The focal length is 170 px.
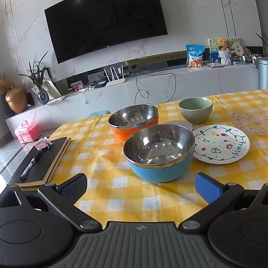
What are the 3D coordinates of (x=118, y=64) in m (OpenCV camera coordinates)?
(-0.167, -0.732, 1.714)

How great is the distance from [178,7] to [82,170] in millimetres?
1763

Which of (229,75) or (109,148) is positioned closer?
(109,148)

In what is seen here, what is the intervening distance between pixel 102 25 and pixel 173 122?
1.480 meters

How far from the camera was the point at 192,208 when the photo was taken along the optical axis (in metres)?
0.234

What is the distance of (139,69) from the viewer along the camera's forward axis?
1.742m

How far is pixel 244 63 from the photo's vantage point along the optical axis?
1419mm

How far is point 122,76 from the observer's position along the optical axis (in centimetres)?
170.3

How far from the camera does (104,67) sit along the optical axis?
1.748m

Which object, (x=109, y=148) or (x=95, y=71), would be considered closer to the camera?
(x=109, y=148)

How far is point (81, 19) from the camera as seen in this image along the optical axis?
1.402 meters

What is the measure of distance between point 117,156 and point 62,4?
181.2 centimetres

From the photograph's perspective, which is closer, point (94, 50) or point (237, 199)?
point (237, 199)

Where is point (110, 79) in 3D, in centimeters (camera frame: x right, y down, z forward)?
(-24.9, -56.9, 175.1)

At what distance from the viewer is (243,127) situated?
368mm

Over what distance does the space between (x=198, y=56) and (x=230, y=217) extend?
71.42 inches

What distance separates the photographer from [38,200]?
0.085 metres
